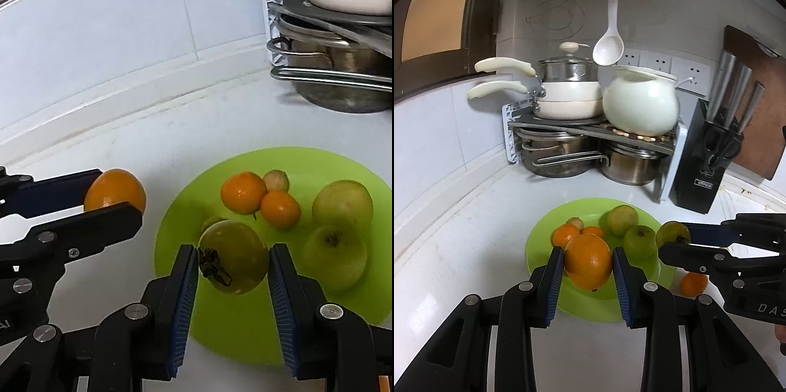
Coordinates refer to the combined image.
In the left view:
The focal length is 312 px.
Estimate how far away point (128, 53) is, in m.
0.438
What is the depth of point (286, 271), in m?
0.098
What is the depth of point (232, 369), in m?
0.188
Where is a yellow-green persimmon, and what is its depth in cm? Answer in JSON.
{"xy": [234, 257], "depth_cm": 10.7}
